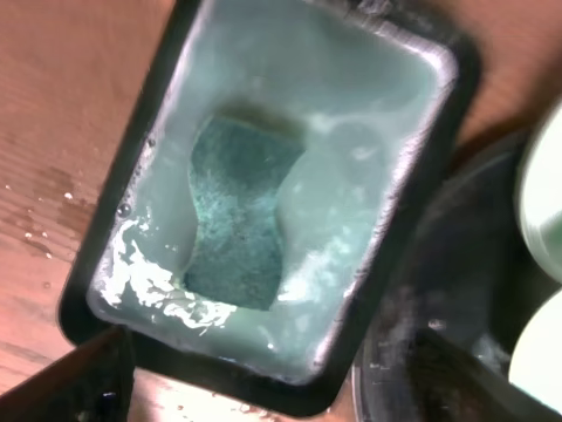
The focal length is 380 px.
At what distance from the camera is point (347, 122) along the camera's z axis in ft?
0.862

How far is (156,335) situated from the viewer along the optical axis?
0.264 metres

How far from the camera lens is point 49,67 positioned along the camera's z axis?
0.783ft

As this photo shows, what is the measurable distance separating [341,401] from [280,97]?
235mm

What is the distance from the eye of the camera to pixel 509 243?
0.966ft

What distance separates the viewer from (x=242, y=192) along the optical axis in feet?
0.797

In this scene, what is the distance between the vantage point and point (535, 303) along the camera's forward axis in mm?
305

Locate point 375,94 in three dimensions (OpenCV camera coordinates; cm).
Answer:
(6.4, -8.0, 26.2)

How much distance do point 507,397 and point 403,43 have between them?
248mm

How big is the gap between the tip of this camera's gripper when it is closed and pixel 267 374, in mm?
205

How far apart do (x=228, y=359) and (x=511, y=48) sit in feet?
1.004

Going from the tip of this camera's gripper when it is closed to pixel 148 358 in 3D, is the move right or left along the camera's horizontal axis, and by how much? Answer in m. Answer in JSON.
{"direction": "left", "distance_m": 0.084}

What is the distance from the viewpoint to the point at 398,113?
0.266 meters

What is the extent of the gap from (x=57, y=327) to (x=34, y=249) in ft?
0.191

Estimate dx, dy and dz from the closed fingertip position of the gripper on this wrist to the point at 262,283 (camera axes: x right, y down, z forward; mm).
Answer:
(-9, 14, 156)

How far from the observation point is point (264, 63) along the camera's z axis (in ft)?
0.820

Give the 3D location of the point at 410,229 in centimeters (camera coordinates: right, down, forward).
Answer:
(9.4, 1.3, 28.0)

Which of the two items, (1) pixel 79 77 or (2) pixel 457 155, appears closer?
(1) pixel 79 77

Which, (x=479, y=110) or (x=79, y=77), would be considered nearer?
(x=79, y=77)

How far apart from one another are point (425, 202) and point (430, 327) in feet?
0.322

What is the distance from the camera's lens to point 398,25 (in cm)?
25.6

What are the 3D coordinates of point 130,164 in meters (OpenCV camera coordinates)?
(-0.100, -0.031, 0.249)

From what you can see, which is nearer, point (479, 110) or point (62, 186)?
point (62, 186)

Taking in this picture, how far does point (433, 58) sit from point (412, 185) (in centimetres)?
8.8

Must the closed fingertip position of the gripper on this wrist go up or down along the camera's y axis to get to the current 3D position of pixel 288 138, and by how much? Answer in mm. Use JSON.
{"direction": "up", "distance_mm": 82}
